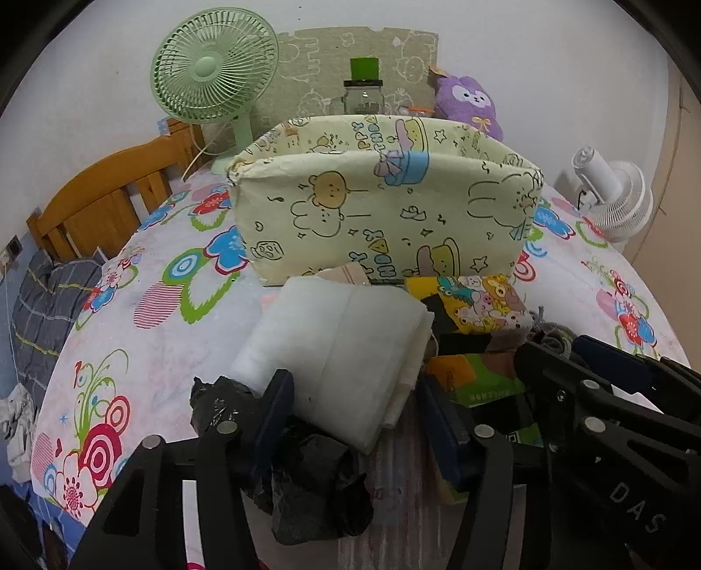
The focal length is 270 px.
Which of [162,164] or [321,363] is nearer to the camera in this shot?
[321,363]

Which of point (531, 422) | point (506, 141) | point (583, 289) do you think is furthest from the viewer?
point (506, 141)

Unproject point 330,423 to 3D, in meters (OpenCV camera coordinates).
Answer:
(-0.009, 0.046, 0.098)

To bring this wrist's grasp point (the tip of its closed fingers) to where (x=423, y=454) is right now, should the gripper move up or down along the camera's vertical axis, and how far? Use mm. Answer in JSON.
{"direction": "down", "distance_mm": 31}

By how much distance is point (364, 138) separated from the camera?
9.43 inches

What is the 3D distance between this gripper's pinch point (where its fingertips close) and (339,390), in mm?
27

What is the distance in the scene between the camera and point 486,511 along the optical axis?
42mm

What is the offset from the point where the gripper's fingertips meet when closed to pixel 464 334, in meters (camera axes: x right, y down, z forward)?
(0.061, -0.019, 0.007)

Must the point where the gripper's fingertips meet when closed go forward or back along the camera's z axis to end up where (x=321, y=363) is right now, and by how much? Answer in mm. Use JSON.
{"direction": "back", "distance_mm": 20}

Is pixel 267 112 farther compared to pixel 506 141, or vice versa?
pixel 506 141

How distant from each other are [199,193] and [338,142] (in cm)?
26.9

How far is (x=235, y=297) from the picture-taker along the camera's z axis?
19.7 centimetres

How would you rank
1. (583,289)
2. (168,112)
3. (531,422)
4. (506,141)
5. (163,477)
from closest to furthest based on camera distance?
(163,477) < (531,422) < (583,289) < (168,112) < (506,141)

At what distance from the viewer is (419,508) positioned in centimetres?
9.1

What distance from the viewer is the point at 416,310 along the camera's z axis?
114 millimetres

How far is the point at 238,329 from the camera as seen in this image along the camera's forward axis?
17.6cm

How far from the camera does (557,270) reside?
20.7cm

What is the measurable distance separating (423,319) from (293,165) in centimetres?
10.1

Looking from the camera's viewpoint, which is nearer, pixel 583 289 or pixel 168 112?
pixel 583 289

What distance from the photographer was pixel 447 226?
0.16m

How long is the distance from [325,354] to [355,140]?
231mm

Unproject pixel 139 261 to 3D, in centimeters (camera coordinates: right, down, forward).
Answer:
(-25.4, -5.4, 24.4)

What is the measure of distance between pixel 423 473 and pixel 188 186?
0.54 meters

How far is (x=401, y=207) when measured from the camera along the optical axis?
15.0cm

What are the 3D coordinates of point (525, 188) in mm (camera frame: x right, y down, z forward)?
(105, -72, 128)

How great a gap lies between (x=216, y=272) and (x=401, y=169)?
17.9 cm
